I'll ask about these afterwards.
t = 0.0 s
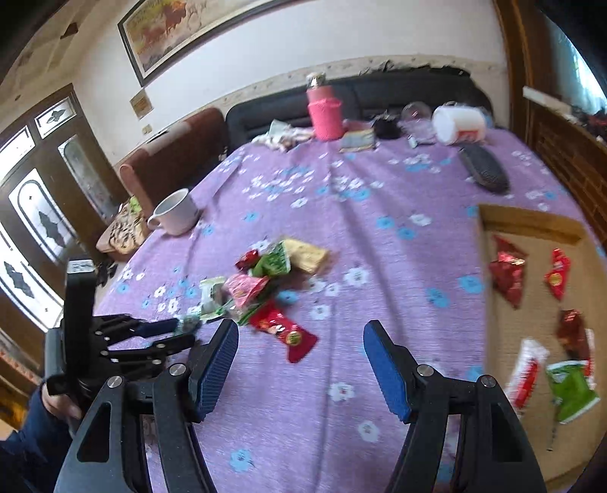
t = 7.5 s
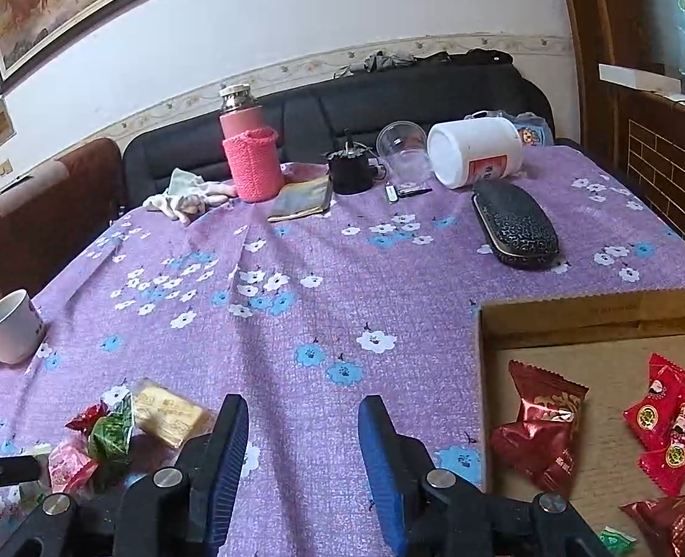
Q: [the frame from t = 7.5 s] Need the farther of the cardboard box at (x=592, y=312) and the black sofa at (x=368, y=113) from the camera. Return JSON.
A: {"value": "black sofa"}
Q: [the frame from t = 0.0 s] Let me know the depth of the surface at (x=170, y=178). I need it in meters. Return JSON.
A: {"value_m": 1.279}
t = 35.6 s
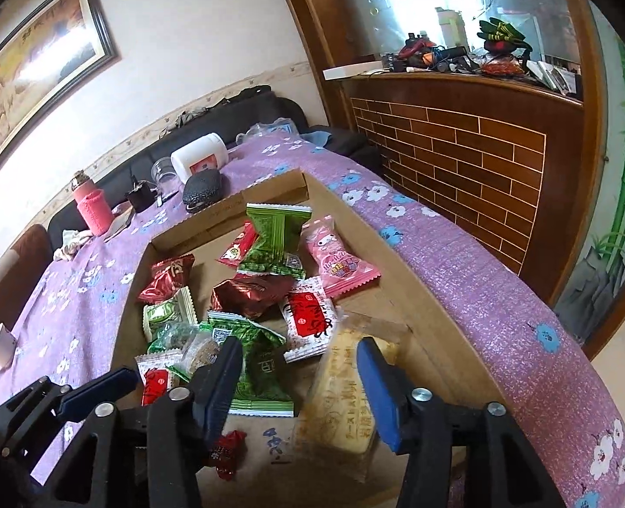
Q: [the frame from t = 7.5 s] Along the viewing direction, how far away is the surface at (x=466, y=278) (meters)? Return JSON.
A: {"value_m": 0.313}
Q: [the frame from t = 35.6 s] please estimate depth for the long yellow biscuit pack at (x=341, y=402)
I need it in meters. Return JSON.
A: {"value_m": 0.114}
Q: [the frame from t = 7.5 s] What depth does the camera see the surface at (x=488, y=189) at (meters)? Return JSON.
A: {"value_m": 0.374}
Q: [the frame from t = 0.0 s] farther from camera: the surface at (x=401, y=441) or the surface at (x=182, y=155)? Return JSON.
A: {"value": "surface at (x=182, y=155)"}
